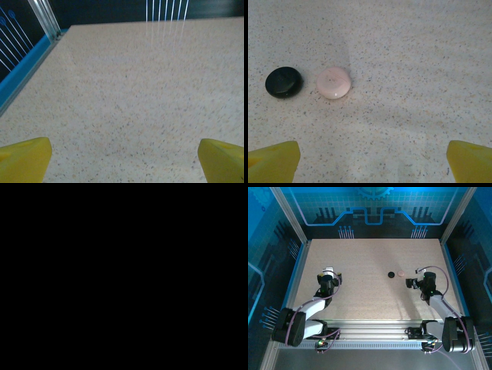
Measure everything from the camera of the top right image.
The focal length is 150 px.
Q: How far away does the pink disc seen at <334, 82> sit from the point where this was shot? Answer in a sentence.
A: The z-distance from the camera to the pink disc seen at <334, 82> is 202 mm.
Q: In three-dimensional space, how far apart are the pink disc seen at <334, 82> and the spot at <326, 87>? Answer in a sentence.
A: Measured in 3D, the distance from the pink disc seen at <334, 82> to the spot at <326, 87> is 12 mm.
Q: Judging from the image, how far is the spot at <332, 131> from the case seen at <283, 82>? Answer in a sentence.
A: Taking depth into account, the spot at <332, 131> and the case seen at <283, 82> are 98 mm apart.
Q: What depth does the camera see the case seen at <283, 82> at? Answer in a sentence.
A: From the viewpoint of this photo, the case seen at <283, 82> is 207 mm away.
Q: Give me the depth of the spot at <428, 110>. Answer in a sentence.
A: The distance between the lens and the spot at <428, 110> is 203 mm.
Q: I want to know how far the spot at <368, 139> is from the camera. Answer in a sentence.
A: The spot at <368, 139> has a depth from the camera of 186 mm.
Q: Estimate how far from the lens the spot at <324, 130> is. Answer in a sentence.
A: From where the picture was taken, the spot at <324, 130> is about 192 mm away.
